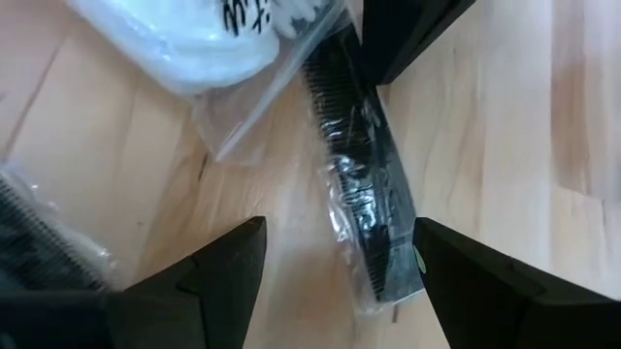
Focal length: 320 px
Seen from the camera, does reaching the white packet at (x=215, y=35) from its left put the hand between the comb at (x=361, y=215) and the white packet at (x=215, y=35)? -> no
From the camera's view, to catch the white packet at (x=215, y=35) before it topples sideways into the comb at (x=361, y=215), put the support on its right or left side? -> right
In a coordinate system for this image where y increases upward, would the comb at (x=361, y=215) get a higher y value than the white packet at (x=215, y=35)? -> no
